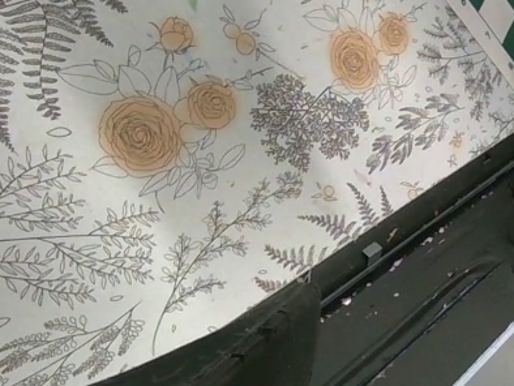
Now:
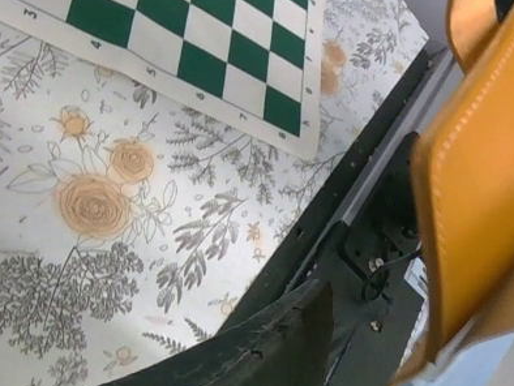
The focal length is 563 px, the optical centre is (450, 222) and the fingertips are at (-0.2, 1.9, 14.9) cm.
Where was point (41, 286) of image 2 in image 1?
[296, 107]
